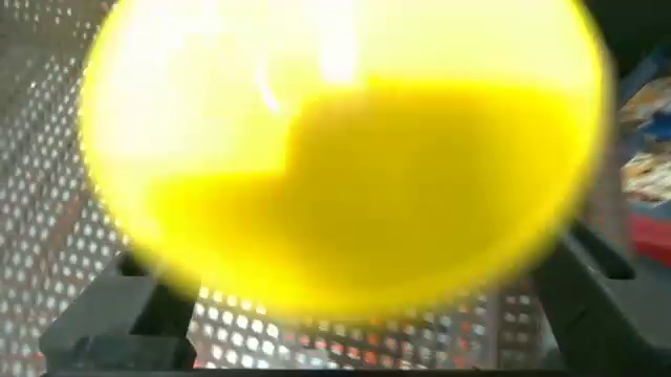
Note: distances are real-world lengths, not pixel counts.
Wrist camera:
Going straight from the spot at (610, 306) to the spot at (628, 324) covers 0.005 meters.
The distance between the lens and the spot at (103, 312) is 0.072 meters.
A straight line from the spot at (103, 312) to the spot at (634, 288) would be 0.116 meters long.
